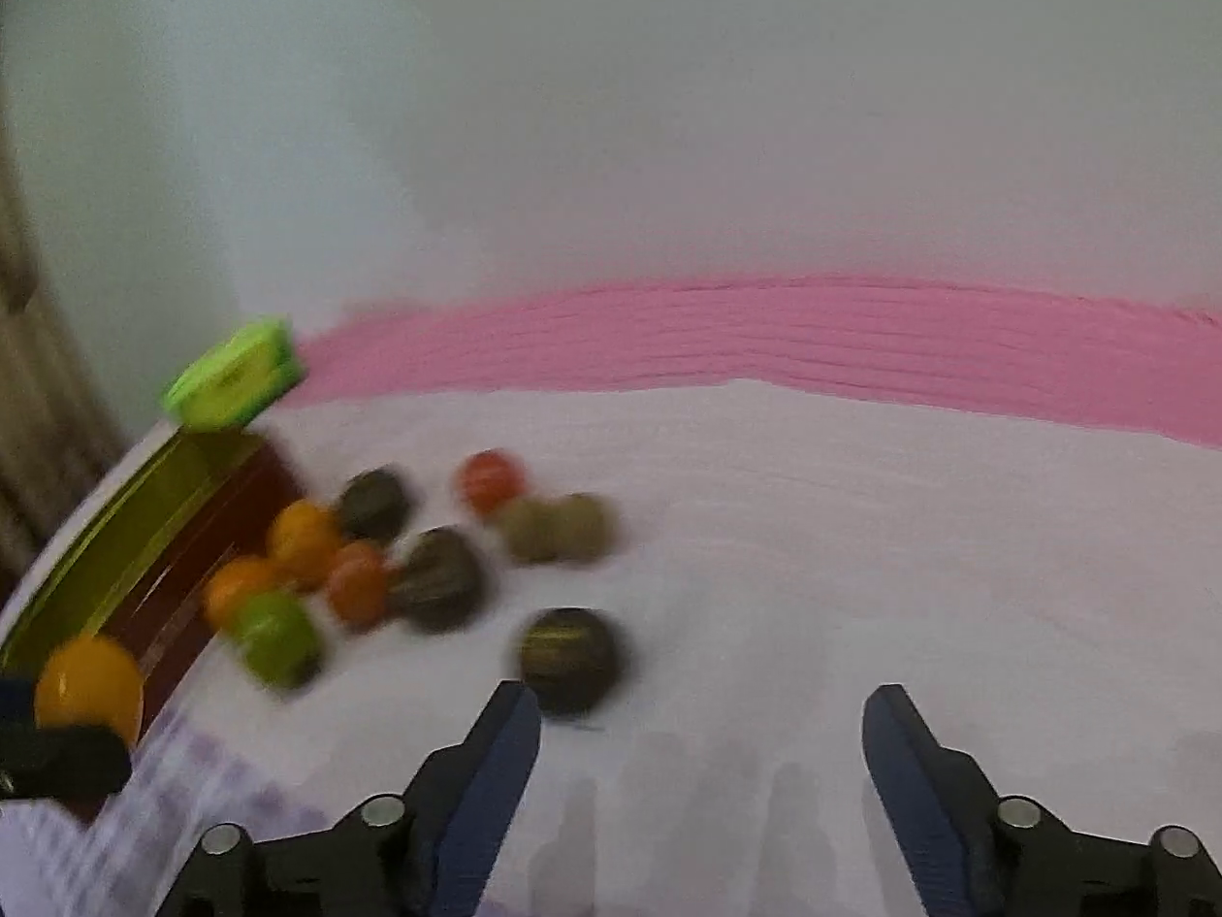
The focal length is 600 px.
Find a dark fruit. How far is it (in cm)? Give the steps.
Position in the image: (569, 650)
Endpoints: (518, 660), (624, 660)
Size in the image = 624 − 518 = 106 px
Real size ≈ 3.1 cm
Depth = focal length × real size ÷ size in the image = 600 × 3.1 ÷ 106 = 17.5 cm
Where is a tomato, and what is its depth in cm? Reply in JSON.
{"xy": [489, 479], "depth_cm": 23.1}
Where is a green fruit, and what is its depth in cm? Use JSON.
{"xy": [273, 633], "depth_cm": 17.8}
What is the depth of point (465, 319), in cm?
44.0
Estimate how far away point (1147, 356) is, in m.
0.26
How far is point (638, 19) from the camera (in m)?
0.28
